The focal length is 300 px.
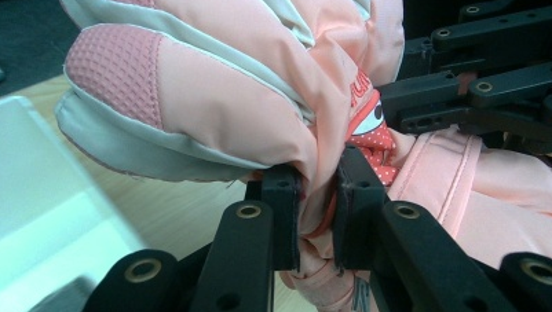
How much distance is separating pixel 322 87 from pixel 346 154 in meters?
0.02

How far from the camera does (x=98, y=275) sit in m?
0.29

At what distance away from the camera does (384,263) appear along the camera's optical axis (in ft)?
0.23

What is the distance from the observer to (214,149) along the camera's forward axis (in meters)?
0.08

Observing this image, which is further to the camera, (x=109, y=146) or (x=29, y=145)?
(x=29, y=145)

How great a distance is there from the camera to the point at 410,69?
135 millimetres

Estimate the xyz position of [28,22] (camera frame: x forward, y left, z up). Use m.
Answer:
(1.317, 1.079, 0.582)

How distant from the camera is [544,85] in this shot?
0.324 ft

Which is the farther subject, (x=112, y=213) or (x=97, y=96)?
(x=112, y=213)

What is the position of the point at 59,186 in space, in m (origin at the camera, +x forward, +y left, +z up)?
(0.310, 0.222, -0.031)

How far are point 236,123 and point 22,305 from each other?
32.3 centimetres

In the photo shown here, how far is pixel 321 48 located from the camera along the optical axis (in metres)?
0.09

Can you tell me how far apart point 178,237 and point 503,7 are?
328 mm

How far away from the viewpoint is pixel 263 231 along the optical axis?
62 millimetres

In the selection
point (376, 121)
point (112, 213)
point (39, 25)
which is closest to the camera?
point (376, 121)

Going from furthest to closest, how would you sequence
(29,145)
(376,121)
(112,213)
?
(112,213), (29,145), (376,121)

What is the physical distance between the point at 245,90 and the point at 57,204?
1.119ft

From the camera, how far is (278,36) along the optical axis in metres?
0.08

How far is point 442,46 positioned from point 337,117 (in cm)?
8.4

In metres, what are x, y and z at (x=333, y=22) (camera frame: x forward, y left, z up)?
(0.094, -0.018, 0.042)

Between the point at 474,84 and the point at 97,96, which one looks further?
the point at 474,84

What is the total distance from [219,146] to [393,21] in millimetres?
72

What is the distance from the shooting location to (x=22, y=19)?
1318 millimetres
